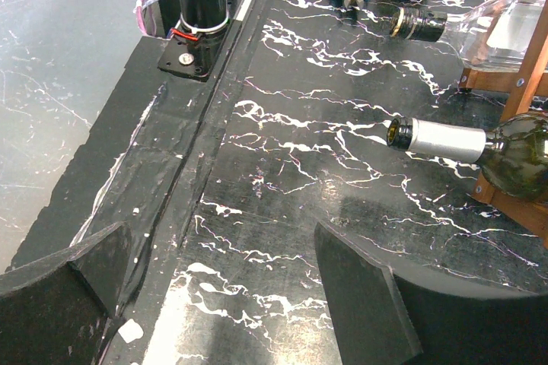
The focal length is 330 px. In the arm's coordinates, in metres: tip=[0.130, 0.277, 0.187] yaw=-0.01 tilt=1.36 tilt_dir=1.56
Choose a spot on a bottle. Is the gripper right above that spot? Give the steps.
Bottle: pixel (507, 150)
Spot straight below the gripper: (222, 296)
Offset right in the picture: about 0.229 m
Offset up in the picture: about 0.091 m
Picture right, in the arm's axes = (cos(yaw), sin(yaw)) = (cos(-0.01), sin(-0.01)) = (1.000, -0.010)
Picture up, in the arm's axes = (-sin(yaw), cos(yaw)) = (0.010, 1.000)
Move = offset right * picture right + offset up * picture up = 0.229 * (1.000, -0.010) + 0.091 * (0.010, 1.000) = (0.230, 0.089) m
Goal = tip + move = (0.130, 0.277) + (0.230, 0.089) = (0.360, 0.366) m
Length of the move = sqrt(0.230^2 + 0.089^2) = 0.247 m
Lined up (within 0.02 m)? 0.247 >= 0.02, so no
